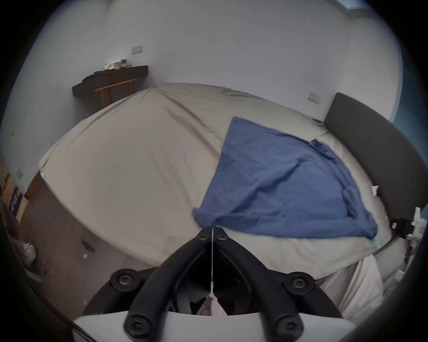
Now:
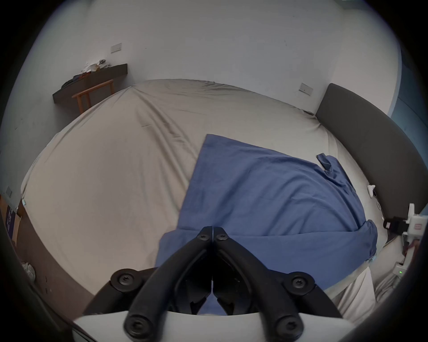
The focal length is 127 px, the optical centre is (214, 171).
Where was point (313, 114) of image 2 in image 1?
[322, 122]
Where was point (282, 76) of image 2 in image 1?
[292, 85]
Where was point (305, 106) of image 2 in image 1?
[314, 114]
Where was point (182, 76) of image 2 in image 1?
[200, 82]
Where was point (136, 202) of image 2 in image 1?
[180, 169]
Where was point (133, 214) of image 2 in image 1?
[178, 178]
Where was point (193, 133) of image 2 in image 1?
[221, 127]
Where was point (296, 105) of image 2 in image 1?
[305, 113]
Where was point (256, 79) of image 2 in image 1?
[269, 88]
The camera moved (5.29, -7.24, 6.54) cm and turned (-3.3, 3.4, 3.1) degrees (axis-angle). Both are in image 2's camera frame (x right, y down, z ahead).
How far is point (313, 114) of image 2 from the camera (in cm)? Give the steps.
In image 1: (322, 122)
Lens distortion: too large to triangulate
Estimated depth ~ 110.1 cm
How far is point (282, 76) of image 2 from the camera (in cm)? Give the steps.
In image 1: (292, 85)
Lens distortion: too large to triangulate
Estimated depth ~ 91.6 cm
